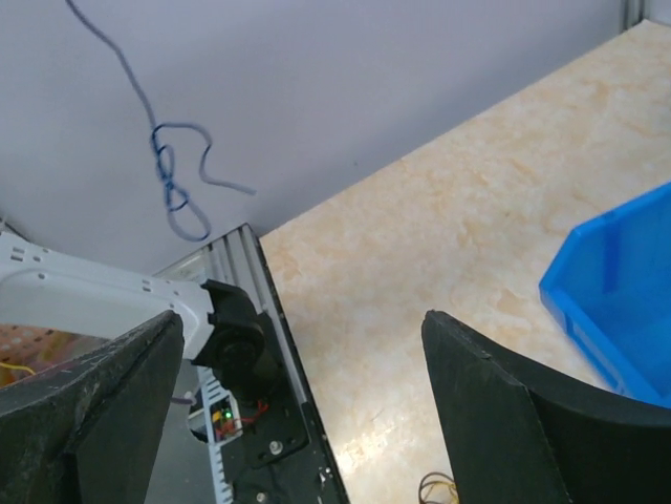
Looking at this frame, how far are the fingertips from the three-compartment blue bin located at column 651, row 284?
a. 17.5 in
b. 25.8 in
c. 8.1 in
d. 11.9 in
a
